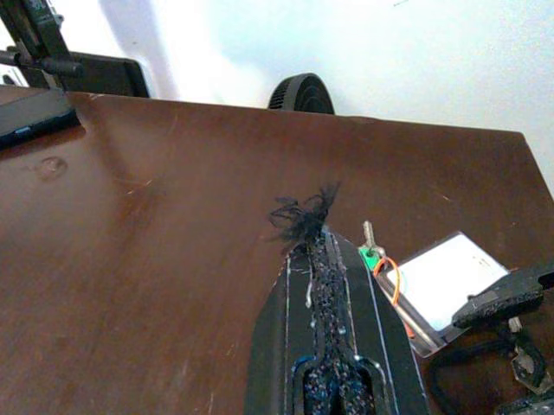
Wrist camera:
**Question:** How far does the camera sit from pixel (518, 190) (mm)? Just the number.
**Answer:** 310

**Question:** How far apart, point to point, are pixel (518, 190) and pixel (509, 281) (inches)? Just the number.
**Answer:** 5.4

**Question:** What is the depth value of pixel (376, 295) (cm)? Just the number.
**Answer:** 7.8

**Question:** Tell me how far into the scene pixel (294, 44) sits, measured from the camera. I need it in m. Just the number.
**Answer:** 0.807

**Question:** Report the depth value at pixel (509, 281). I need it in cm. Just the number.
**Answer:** 20.9

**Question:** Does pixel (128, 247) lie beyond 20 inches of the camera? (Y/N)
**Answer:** N.

